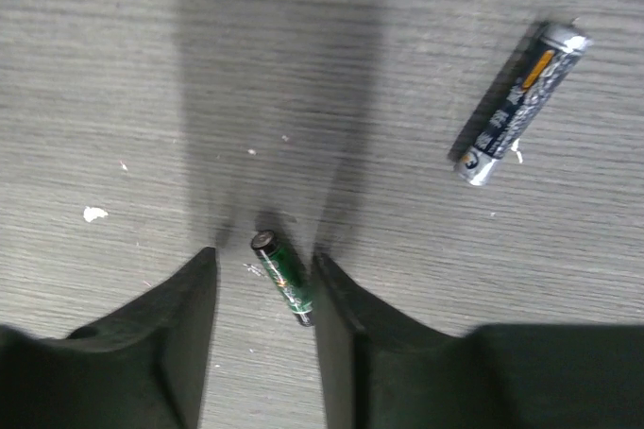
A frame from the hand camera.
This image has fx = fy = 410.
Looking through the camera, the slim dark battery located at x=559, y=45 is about 94 mm away.
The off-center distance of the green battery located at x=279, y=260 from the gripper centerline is 6 mm right.
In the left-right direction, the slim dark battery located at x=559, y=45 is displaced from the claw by 70 mm right.
